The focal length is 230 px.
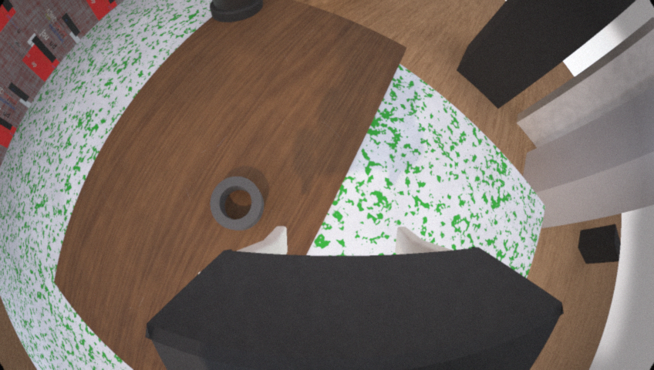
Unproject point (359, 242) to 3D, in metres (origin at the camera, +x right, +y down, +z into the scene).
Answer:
(0.033, 0.060, 0.234)

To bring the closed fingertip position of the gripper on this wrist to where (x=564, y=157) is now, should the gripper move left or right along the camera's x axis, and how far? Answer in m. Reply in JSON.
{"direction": "right", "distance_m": 1.290}

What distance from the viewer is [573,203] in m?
0.73

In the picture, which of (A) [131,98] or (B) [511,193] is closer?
(A) [131,98]

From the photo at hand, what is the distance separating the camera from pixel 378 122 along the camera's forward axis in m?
0.27

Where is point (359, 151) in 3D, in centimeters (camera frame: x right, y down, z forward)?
(3.7, -3.8, 25.8)

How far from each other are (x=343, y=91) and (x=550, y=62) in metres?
1.35

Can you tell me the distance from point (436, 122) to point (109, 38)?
2.048 ft

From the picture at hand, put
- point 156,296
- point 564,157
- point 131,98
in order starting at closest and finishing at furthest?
1. point 156,296
2. point 131,98
3. point 564,157

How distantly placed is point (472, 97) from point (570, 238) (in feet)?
4.80

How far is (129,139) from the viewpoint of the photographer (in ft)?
0.71

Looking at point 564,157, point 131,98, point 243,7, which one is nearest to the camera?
point 131,98

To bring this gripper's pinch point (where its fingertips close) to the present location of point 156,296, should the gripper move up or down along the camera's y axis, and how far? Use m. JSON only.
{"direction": "down", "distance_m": 0.083}

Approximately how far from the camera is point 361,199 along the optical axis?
0.24 m

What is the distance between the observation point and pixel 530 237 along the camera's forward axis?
0.27 m

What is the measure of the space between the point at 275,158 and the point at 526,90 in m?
2.25

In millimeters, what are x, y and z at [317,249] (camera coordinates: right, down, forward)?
(-10, 65, 226)

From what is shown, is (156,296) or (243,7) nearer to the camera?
(156,296)

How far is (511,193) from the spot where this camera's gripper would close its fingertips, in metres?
0.31

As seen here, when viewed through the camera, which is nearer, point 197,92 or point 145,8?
point 197,92

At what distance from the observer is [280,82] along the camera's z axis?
0.26m

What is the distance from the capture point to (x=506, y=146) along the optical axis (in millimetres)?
1126

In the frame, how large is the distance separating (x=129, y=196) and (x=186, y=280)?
12.1 centimetres

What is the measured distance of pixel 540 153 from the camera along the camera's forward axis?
3.305ft

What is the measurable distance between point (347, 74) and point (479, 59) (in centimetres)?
129.4

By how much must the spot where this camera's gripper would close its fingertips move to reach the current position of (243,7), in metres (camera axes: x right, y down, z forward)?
(-0.139, -0.311, 0.111)

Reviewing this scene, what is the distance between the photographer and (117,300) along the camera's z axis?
0.17 m
